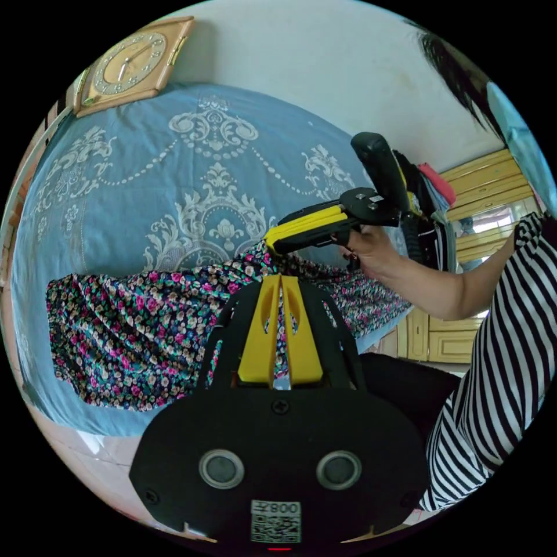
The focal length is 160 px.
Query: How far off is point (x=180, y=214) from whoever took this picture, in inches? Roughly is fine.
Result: 9
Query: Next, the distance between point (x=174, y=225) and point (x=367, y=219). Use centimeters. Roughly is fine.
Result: 27
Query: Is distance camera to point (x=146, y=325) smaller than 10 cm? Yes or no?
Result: No.
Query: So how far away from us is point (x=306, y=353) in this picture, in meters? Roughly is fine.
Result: 0.07
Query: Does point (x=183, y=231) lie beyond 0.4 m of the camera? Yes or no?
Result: No.
